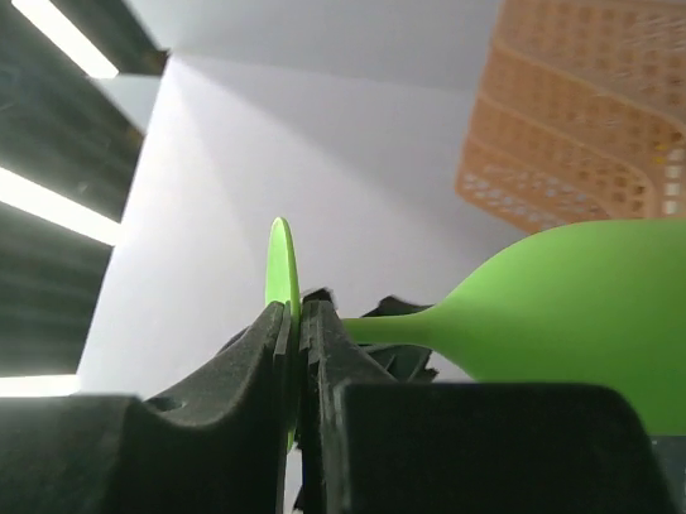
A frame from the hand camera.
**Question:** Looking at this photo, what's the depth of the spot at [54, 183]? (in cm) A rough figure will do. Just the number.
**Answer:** 226

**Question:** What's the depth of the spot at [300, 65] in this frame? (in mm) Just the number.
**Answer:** 1039

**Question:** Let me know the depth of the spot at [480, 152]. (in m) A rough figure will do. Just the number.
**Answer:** 0.72

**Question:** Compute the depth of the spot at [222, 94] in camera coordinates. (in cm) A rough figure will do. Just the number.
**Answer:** 105

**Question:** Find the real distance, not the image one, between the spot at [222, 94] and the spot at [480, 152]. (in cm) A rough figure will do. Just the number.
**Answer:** 60

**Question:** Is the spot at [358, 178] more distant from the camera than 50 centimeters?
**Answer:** yes

